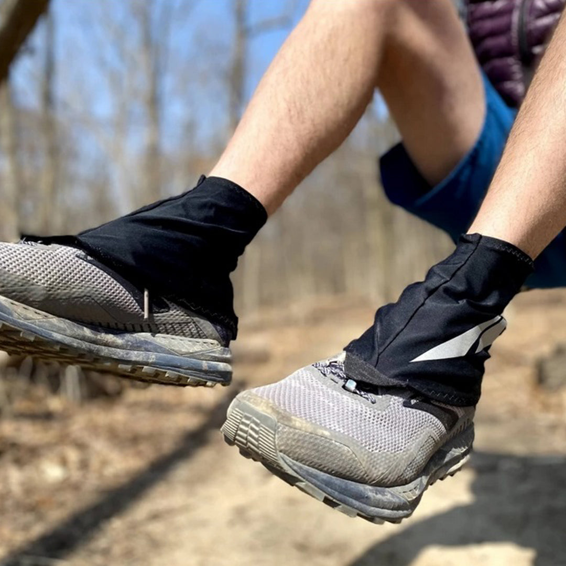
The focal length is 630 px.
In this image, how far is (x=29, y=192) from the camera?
24.0 feet

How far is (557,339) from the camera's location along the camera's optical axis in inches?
265

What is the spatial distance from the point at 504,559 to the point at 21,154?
21.1 ft

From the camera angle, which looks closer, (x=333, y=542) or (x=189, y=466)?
(x=333, y=542)

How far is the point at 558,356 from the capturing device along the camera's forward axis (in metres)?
4.23

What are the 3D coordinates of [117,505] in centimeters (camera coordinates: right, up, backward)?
(-69, -93, -261)

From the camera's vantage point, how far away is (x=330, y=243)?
3606 cm

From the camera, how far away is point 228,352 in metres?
1.21

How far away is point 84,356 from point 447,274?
63cm

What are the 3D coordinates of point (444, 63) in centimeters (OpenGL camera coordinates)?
(39, 53, -150)

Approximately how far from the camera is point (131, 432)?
3742 millimetres

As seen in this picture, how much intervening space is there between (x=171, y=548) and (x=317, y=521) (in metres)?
0.52

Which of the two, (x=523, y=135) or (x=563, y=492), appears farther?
(x=563, y=492)

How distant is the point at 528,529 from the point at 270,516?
2.92ft

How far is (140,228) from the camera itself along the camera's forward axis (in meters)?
1.13

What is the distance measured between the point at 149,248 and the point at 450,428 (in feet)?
2.01

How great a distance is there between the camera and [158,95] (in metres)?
9.88

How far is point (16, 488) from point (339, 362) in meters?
2.18

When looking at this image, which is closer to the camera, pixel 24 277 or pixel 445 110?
pixel 24 277

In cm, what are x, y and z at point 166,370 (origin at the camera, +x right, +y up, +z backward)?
(-21, -16, -112)

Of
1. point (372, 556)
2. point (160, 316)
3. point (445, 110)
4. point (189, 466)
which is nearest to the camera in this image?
point (160, 316)

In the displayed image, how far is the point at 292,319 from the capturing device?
1430 centimetres

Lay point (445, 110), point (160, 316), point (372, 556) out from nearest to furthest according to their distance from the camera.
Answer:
point (160, 316)
point (445, 110)
point (372, 556)
